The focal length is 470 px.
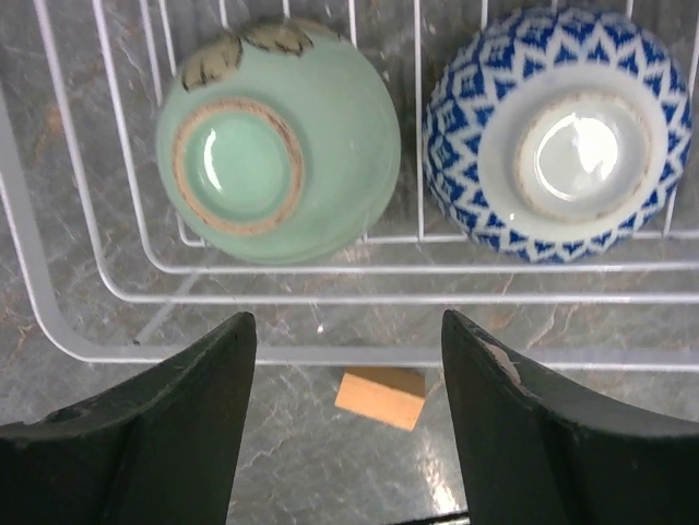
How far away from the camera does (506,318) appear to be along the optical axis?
0.278m

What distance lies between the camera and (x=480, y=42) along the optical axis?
0.649 ft

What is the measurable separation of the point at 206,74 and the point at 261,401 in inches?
8.46

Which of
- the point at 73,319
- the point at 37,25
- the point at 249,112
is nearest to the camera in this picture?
the point at 249,112

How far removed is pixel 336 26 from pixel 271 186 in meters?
0.110

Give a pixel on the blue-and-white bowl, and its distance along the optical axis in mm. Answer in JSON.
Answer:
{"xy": [559, 133], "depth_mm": 168}

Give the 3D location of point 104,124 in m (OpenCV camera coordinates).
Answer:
(-0.142, -0.080, 0.273)

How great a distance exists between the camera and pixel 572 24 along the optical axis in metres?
0.176

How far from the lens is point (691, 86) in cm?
22.6

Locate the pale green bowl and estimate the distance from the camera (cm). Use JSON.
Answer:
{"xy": [277, 156], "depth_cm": 17.7}

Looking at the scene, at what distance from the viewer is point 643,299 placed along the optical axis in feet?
0.861

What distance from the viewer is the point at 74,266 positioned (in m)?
0.306

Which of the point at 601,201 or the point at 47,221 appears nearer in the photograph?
the point at 601,201

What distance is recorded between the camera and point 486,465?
0.324ft

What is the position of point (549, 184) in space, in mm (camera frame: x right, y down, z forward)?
(75, -29, 175)

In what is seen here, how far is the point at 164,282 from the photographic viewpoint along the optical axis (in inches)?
11.85

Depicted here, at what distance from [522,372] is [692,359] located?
4.05 inches

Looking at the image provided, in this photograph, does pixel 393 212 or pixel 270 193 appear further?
pixel 393 212
